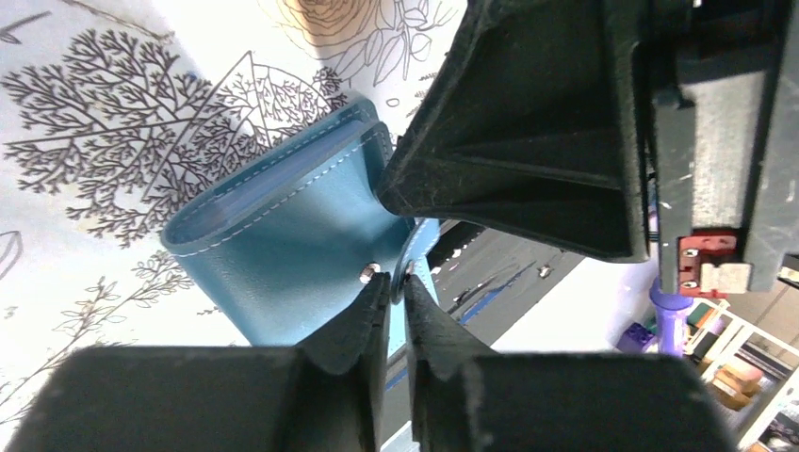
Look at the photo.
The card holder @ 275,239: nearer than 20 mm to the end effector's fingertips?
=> no
